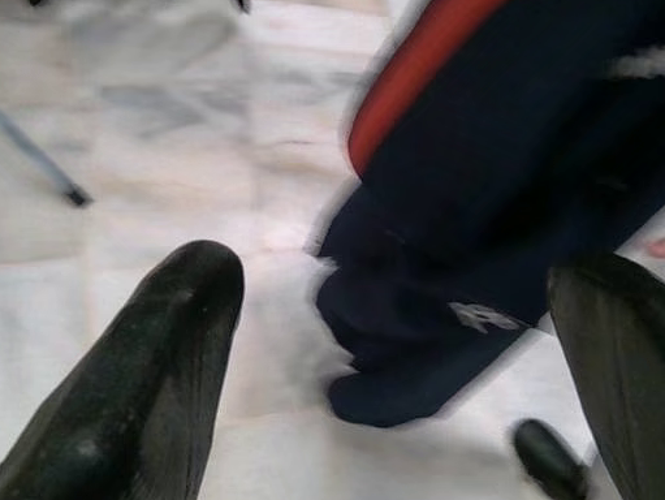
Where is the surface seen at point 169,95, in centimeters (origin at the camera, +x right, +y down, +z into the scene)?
(-28.1, -26.8, 92.6)

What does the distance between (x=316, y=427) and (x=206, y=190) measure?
0.408 meters

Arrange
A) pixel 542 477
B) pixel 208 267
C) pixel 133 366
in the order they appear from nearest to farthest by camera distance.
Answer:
pixel 133 366, pixel 208 267, pixel 542 477

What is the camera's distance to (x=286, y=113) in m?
0.927

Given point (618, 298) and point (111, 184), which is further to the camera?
point (111, 184)

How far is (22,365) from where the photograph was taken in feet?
2.501

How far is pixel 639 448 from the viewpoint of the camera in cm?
7.1

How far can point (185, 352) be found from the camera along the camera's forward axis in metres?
0.070

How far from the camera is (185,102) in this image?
36.35 inches

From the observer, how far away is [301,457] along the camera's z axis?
71.3 centimetres

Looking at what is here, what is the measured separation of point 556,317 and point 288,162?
0.815 meters

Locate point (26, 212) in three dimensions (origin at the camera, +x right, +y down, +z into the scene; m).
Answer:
(-0.480, -0.059, 0.850)

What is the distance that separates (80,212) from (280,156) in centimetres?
32.8

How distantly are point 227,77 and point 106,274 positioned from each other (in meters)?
0.401

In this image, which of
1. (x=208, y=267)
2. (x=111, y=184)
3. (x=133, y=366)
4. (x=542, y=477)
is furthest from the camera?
(x=111, y=184)

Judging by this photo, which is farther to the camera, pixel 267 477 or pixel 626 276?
pixel 267 477

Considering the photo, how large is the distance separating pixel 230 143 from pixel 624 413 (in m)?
0.873

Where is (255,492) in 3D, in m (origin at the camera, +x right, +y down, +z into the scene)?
(-0.099, 0.317, 0.695)

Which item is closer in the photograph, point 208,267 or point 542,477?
point 208,267

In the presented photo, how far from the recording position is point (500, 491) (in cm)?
70.0

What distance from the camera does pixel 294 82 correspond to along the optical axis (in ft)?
3.131

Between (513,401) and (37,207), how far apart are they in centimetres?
78.9

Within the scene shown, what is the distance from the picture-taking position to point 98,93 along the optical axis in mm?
920
